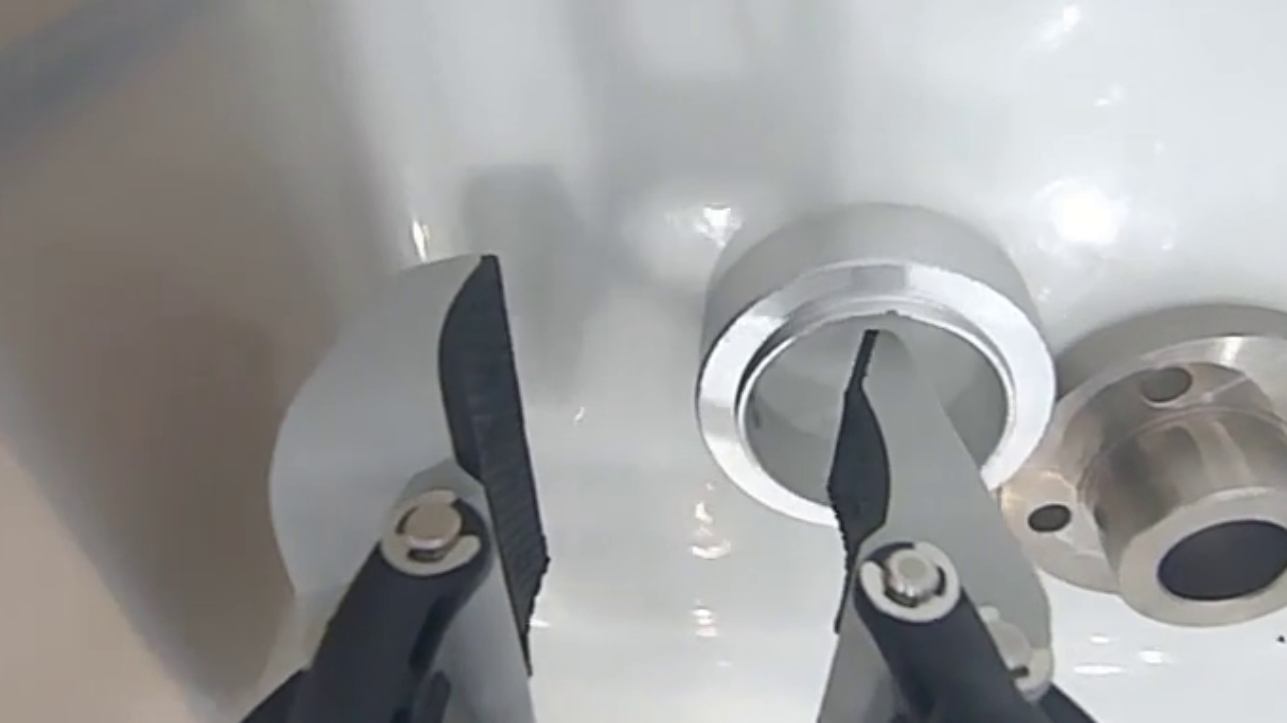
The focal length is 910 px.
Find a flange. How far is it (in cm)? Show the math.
Location: (1200, 468)
Endpoints: (1134, 609), (1267, 309)
Size in pixels = √((1267 - 1134)² + (609 - 309)²) = 328 px
True size ≈ 4.7 cm
Distance from the camera = focal length · true size / size in pixels = 910 · 4.7 / 328 = 13.0 cm
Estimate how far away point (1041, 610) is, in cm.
8.6
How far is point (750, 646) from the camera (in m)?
0.180
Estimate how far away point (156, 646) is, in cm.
9.1
